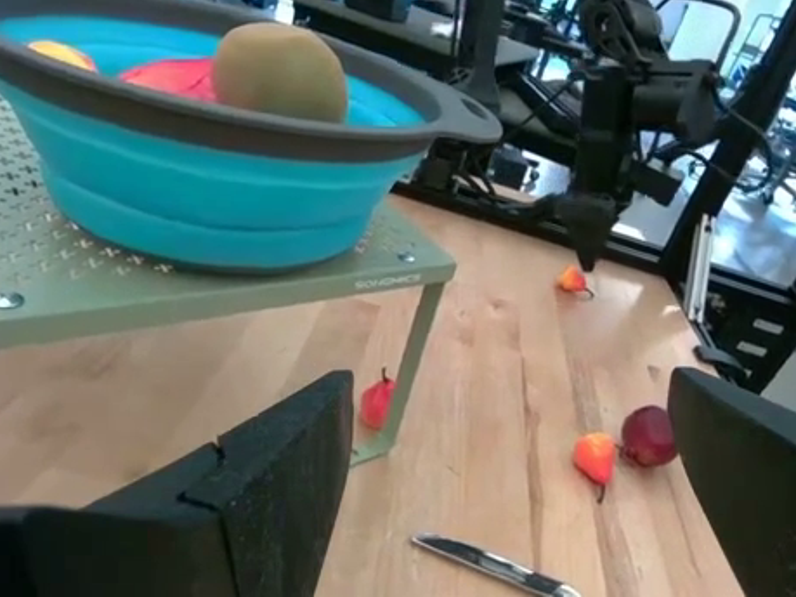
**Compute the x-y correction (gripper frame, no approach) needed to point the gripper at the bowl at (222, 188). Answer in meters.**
Left: 0.091 m, up: 0.023 m.

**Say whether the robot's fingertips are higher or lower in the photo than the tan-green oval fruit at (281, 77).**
Lower.

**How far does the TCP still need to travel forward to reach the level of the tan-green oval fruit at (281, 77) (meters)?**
0.132 m.

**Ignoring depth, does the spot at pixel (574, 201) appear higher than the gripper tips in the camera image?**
Yes.

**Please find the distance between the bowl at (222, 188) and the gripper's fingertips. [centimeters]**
13.3 cm.

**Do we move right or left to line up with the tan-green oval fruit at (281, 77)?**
Left.

